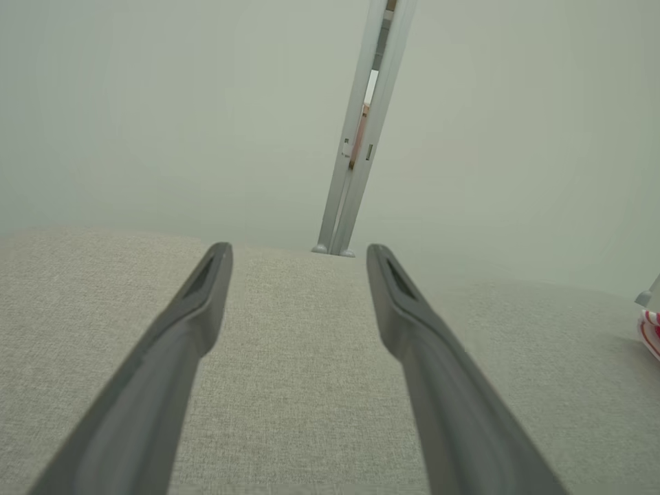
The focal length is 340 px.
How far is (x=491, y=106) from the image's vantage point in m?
0.75

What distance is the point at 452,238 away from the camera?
88.5 centimetres

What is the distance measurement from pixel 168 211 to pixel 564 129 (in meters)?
0.92

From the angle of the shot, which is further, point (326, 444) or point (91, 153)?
point (91, 153)

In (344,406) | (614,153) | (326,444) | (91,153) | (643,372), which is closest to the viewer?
(326,444)

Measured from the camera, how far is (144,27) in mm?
580

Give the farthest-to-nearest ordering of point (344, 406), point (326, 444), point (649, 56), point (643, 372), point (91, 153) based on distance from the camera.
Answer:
point (649, 56), point (91, 153), point (643, 372), point (344, 406), point (326, 444)

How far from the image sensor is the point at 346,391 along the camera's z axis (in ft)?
0.93

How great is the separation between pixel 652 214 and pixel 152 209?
126.9 cm

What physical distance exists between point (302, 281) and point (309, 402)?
0.574 ft

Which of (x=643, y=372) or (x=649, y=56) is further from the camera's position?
(x=649, y=56)

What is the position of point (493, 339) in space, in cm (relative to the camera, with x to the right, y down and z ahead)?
(18.2, 10.3, 39.9)

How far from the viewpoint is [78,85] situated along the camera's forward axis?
0.60 meters

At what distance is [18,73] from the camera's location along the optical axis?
1.865 ft

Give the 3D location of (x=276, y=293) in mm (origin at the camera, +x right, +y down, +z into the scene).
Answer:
(-61, 52, 379)

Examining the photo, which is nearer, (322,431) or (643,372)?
(322,431)

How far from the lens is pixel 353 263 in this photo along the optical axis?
20.15 inches

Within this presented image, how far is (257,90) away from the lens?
0.67m

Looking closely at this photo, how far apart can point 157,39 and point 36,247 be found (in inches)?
18.28

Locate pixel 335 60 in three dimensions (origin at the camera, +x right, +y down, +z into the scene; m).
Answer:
(0.012, -0.377, 0.665)

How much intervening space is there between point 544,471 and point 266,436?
0.22 metres

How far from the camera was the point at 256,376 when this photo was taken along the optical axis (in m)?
0.27

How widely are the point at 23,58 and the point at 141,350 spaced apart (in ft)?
2.77
